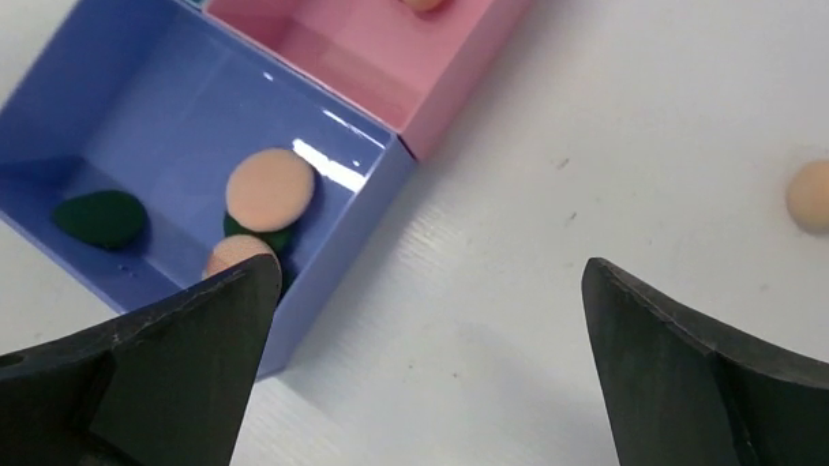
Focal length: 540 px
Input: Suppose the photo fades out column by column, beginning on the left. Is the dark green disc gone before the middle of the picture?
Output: Yes
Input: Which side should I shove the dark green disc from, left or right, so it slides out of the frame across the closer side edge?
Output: Right
